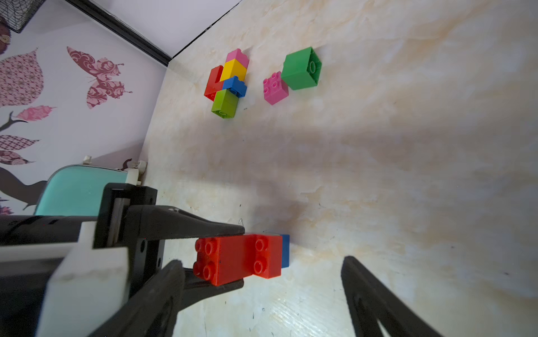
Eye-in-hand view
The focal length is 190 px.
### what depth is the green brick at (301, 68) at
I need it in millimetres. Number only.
234

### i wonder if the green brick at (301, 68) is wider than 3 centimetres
yes

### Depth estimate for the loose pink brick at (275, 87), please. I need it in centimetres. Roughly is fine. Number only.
27

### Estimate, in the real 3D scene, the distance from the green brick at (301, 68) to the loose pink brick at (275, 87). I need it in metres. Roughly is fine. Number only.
0.05

